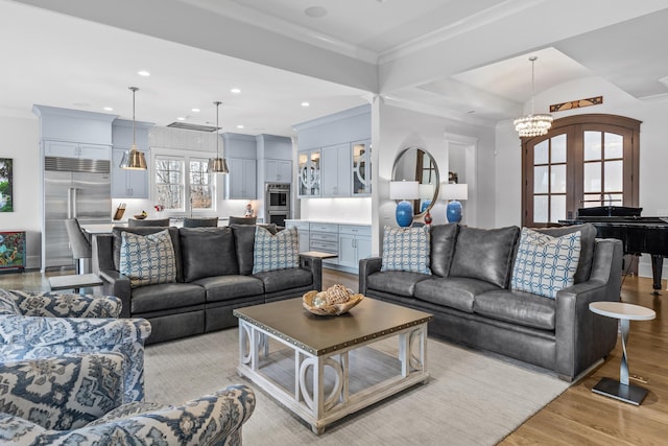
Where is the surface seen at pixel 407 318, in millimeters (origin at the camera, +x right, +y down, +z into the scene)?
(495, 639, 2660)

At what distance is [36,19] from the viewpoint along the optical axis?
348 centimetres

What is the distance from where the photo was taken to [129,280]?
11.1 ft

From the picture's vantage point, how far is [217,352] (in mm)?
3252

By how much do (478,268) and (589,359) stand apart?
1135 millimetres

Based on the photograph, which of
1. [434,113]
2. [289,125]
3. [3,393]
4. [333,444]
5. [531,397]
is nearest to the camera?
[3,393]

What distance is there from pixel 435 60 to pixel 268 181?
18.5ft

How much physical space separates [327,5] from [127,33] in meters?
1.96

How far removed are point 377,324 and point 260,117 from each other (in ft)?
19.5

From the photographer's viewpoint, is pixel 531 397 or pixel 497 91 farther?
pixel 497 91

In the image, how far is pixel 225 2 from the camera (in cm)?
405

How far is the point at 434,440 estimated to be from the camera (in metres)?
2.05

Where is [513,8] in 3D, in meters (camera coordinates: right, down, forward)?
(1.82, -2.17, 4.02)

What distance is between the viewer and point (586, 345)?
276 cm

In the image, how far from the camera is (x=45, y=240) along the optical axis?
23.0ft

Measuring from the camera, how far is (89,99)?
6.28 meters

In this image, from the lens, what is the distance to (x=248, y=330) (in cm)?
276

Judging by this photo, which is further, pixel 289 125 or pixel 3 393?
pixel 289 125

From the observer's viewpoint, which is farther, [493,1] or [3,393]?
[493,1]

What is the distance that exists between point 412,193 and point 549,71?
3.27m

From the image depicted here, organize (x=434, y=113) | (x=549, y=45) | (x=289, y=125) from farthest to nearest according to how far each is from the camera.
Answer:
(x=289, y=125)
(x=434, y=113)
(x=549, y=45)

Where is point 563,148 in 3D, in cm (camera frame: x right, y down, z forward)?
(429, -139, 740)

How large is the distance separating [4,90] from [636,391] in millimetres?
8169
